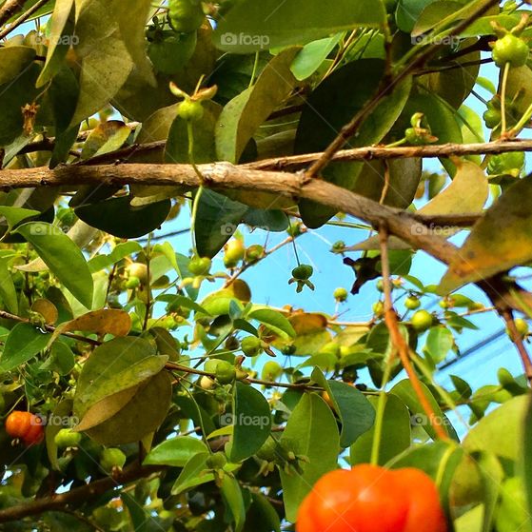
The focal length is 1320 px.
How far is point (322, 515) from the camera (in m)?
0.217
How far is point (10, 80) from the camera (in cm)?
34.4
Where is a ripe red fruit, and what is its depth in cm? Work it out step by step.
Pixel: (372, 521)
Endpoints: (297, 522), (443, 521)
Span in pixels = √((443 - 297)² + (522 - 521)²) = 146 px
True span ≈ 2.4 cm
Depth = focal length × true span / span in pixels = 1320 × 2.4 / 146 = 21.7 cm
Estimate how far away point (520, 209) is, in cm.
22.8
